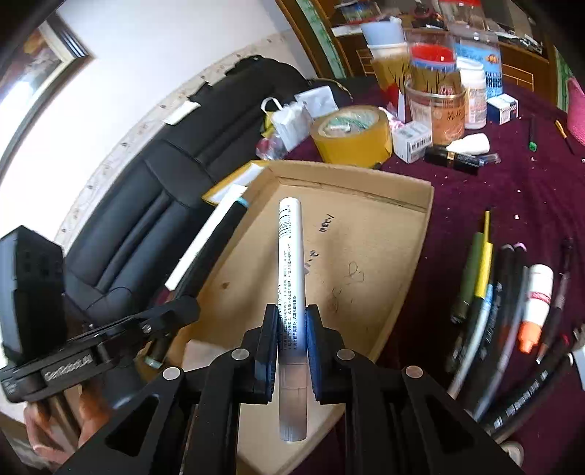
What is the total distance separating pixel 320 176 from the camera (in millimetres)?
241

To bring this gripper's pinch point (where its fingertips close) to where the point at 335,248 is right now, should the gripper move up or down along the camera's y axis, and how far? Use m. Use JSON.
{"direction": "up", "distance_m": 0.039}

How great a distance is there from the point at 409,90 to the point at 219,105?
40.31 inches

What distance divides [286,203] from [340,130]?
210mm

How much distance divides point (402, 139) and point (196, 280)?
26.3cm

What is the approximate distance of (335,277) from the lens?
19.4 centimetres

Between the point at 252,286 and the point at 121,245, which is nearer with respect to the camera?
the point at 252,286

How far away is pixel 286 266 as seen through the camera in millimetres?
124

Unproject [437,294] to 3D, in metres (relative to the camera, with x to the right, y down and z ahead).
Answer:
(0.123, 0.036, 0.154)

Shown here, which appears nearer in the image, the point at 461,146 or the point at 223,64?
the point at 461,146

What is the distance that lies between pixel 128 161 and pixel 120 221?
1.166 ft

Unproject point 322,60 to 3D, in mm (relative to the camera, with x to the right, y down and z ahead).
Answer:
(228, -1324, 1122)

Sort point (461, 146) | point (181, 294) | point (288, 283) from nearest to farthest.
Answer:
point (288, 283) < point (181, 294) < point (461, 146)

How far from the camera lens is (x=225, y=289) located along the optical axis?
24.2 cm

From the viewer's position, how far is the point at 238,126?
3.210 feet

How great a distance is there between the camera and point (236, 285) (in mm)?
237

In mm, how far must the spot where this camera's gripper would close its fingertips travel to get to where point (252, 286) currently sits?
106

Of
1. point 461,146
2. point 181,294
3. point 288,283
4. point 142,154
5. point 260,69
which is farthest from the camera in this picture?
point 260,69

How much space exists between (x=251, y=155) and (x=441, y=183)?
0.990 meters

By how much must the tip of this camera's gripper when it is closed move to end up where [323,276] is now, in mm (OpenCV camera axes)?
(29, -14, 70)

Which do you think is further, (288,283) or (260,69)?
(260,69)

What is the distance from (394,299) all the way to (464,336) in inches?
2.62

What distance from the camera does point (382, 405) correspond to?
0.050m

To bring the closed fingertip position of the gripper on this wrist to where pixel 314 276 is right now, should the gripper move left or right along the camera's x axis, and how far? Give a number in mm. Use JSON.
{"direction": "right", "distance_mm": 22}

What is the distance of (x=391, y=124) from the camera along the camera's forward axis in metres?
0.270

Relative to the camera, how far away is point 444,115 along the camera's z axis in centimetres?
18.2

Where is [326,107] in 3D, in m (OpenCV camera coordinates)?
(0.171, -0.668, 0.874)
